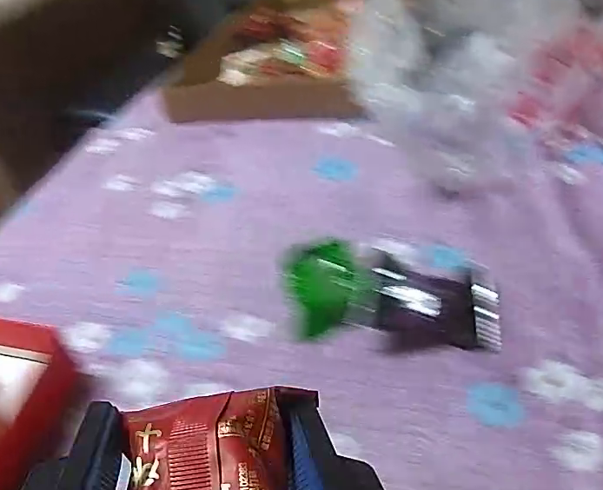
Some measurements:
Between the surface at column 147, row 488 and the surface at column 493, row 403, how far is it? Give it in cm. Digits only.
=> 15.6
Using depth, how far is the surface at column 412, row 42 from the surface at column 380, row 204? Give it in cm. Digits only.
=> 10.7
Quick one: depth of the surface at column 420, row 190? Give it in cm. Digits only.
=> 32.5
